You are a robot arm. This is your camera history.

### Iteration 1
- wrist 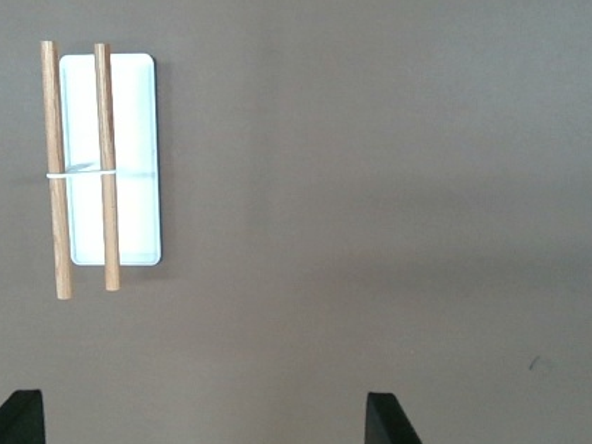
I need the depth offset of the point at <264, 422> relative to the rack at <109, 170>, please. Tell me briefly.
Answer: That's about 141 mm.
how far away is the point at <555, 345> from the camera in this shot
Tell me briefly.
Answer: Estimated at 688 mm.
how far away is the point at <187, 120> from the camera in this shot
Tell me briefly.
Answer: That's 615 mm.

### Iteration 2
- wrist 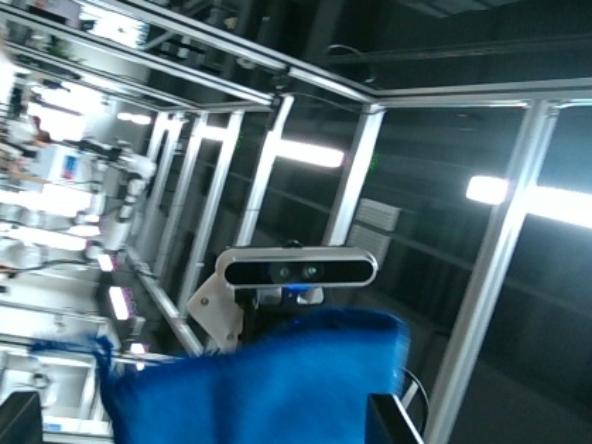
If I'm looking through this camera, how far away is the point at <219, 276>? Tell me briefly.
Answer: The camera is 331 mm from the point at <219, 276>.
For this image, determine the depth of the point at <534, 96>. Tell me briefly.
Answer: It's roughly 1051 mm from the lens.
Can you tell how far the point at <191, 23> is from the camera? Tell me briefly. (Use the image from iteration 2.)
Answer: 1253 mm from the camera.
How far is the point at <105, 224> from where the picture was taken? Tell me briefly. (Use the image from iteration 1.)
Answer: I'd estimate 538 mm.
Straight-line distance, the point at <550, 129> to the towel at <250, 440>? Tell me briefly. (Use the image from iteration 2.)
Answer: Around 1011 mm.
